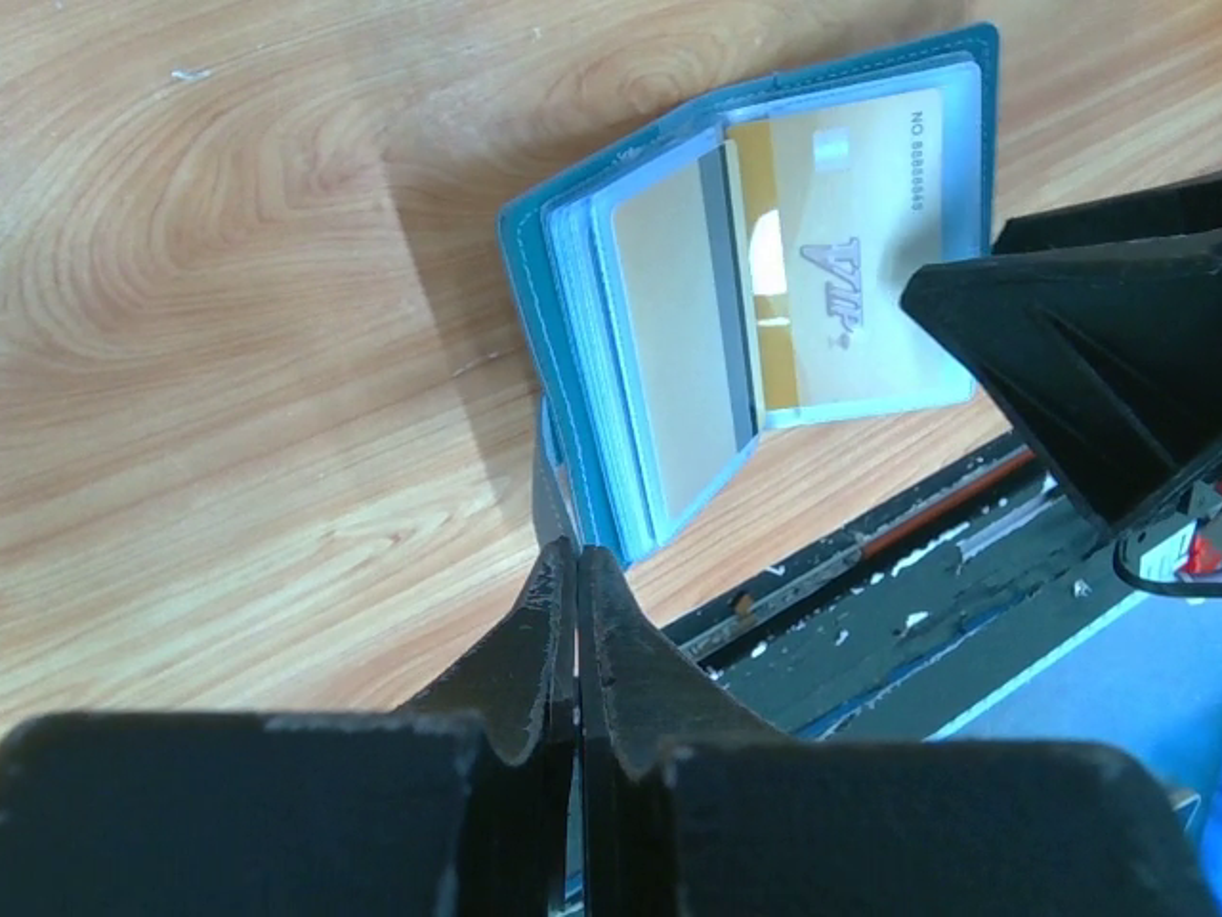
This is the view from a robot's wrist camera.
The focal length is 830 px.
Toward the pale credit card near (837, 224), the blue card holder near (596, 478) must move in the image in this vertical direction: up.
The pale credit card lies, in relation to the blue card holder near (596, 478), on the right side of it in the image.
